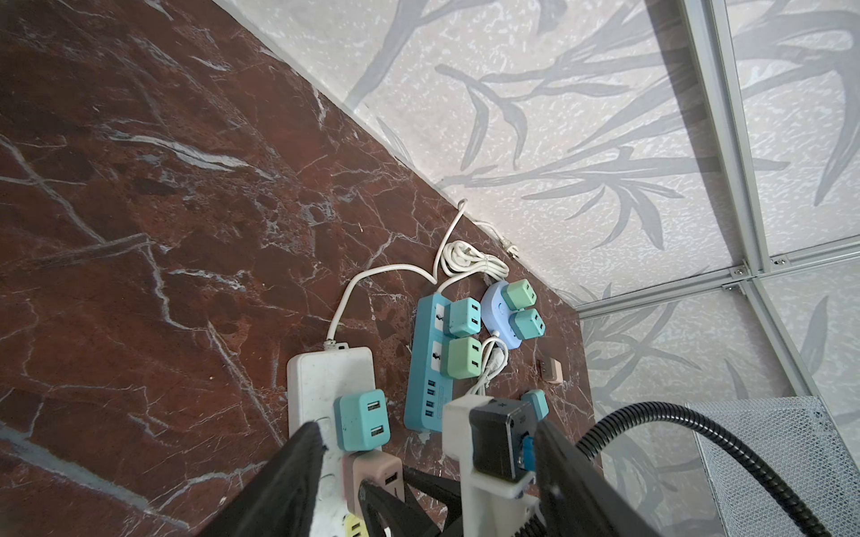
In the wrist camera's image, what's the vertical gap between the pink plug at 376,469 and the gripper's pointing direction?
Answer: down by 14.4 cm
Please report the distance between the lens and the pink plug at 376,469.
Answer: 22.9 cm
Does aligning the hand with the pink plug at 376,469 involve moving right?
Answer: no
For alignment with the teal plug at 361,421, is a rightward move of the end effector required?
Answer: no
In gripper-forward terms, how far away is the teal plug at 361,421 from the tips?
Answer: 10.4 cm
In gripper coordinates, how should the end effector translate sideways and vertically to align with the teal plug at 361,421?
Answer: left by 5.2 cm and down by 12.4 cm
